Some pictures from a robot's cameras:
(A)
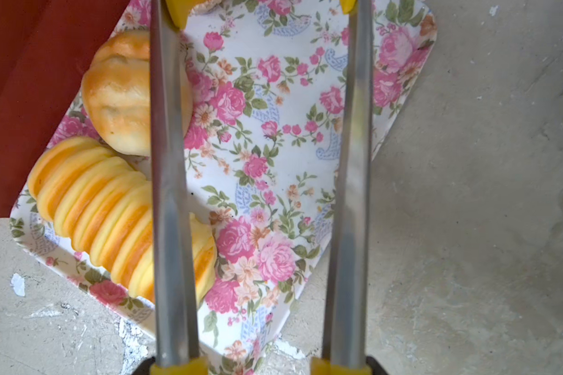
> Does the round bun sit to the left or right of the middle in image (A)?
Left.
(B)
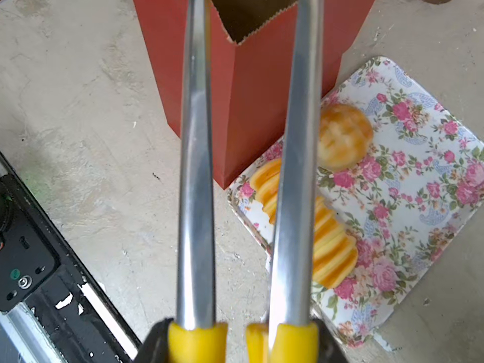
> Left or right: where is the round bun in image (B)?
Right.
